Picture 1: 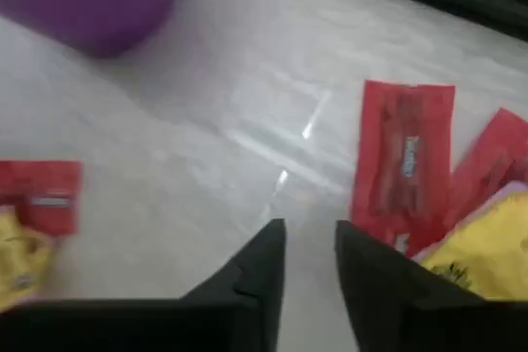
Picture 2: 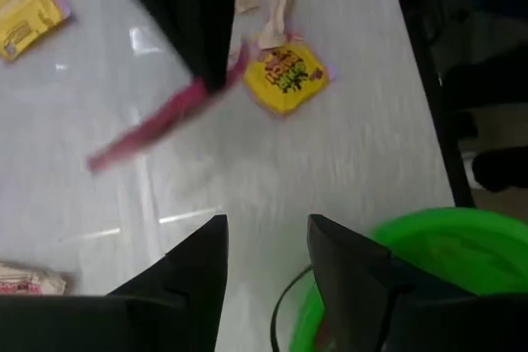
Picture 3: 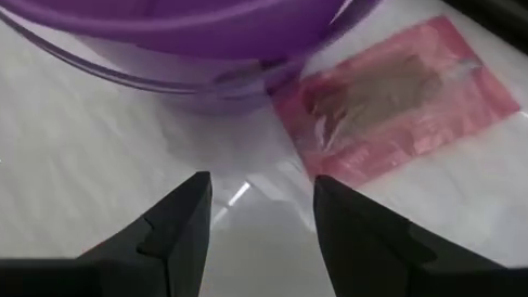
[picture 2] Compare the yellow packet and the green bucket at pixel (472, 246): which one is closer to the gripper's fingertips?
The green bucket
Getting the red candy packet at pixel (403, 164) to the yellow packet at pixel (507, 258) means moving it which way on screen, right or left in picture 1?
Right
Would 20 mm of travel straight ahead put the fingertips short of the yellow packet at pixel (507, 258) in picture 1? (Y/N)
Y
